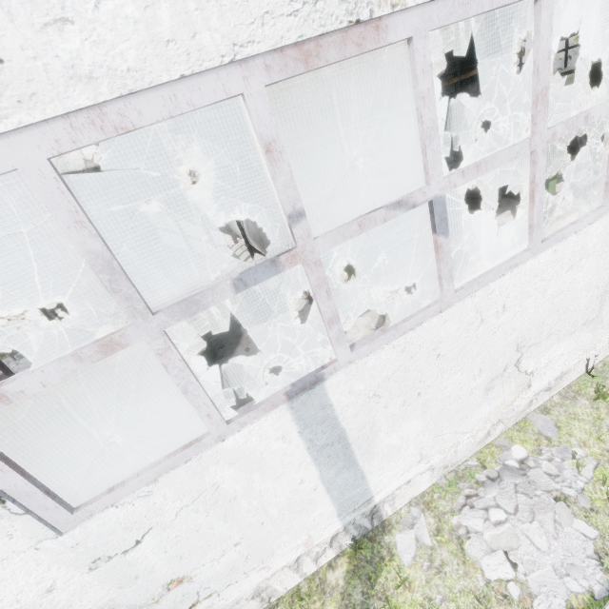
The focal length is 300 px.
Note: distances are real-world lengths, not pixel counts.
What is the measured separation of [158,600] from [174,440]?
302cm

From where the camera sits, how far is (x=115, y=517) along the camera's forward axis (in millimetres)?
2520

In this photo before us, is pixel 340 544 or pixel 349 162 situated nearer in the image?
pixel 340 544

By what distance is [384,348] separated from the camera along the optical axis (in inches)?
120

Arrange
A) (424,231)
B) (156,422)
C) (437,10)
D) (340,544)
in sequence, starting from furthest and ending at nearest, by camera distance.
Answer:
(424,231)
(156,422)
(340,544)
(437,10)

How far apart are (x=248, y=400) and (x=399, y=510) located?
12.5 ft

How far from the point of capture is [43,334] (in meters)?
4.79

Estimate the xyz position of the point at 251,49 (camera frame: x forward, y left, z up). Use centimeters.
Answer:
(180, 31, 150)

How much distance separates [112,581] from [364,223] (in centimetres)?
388

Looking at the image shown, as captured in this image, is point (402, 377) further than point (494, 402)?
No

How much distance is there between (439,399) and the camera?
146 inches

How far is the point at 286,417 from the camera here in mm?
2869

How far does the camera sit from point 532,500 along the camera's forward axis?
3.66m

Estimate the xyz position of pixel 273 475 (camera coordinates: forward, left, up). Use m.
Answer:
(3.06, 0.31, -1.72)

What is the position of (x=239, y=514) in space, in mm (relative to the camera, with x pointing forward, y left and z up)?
(3062, 656, -2110)

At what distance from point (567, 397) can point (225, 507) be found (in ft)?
17.2

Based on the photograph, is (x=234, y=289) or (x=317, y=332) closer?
(x=234, y=289)

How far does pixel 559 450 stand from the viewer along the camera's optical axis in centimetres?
418

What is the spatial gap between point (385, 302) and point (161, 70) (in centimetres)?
758

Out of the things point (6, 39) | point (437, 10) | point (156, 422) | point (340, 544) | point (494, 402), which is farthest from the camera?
point (156, 422)

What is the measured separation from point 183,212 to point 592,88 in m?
22.2

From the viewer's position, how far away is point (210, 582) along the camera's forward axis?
3.25 metres

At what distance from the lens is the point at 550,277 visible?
12.3 feet
